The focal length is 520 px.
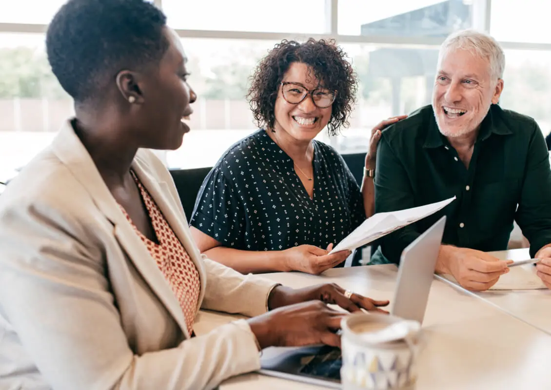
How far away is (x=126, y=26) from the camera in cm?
88

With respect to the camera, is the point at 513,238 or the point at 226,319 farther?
the point at 513,238

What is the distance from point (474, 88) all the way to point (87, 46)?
1.36 metres

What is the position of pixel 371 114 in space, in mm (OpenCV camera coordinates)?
(692, -577, 3711)

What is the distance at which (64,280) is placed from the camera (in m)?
0.78

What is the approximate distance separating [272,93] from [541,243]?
1.07 m

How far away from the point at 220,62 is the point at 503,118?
1.88 metres

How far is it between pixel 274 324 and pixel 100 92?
0.52m

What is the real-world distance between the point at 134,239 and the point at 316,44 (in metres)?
1.27

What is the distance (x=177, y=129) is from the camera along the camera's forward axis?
1.01 metres

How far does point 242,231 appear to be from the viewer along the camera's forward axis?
1.79 meters

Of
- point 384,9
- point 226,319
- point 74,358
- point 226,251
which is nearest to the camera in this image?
point 74,358

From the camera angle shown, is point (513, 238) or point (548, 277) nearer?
point (548, 277)

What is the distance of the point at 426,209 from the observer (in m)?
1.33

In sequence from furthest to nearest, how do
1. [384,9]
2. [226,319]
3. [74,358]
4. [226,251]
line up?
1. [384,9]
2. [226,251]
3. [226,319]
4. [74,358]

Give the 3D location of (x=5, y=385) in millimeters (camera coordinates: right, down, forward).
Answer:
(-475, 336, 908)

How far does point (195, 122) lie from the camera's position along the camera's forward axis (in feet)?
10.8

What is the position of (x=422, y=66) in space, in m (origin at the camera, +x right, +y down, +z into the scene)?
(1.06, -0.92, 3.71)

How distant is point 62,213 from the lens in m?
0.80

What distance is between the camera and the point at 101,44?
0.87m

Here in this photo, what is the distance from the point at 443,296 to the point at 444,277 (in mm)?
148

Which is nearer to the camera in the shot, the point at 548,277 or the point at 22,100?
the point at 548,277

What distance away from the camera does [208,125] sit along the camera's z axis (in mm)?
3354
